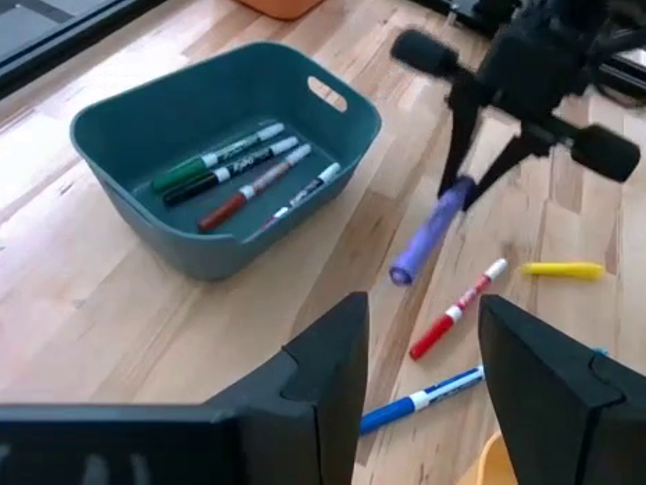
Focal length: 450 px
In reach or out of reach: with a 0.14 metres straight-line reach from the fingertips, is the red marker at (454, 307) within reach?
no
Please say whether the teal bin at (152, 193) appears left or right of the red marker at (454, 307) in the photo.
left
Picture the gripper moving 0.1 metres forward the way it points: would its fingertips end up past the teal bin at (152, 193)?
no
